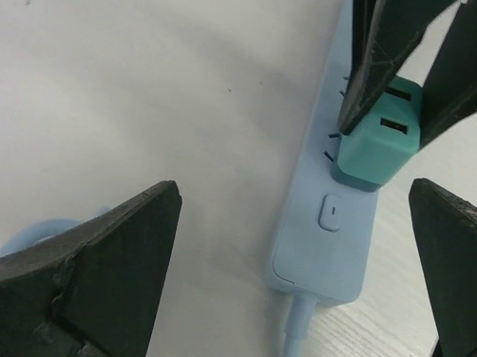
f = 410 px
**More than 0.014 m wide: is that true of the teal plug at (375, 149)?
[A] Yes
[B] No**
[A] Yes

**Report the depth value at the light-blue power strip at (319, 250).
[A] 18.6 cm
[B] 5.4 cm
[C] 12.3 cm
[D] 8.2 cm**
[A] 18.6 cm

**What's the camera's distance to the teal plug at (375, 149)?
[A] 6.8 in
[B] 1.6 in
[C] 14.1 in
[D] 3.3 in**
[A] 6.8 in

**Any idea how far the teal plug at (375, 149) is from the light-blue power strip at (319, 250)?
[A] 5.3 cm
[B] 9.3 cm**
[A] 5.3 cm

